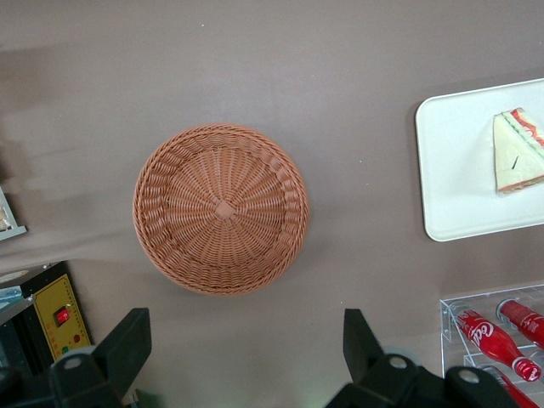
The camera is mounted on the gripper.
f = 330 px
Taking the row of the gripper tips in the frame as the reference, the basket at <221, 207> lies above it.
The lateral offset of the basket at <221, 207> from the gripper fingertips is 3 in to the left.
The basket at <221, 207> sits 23 in from the camera.
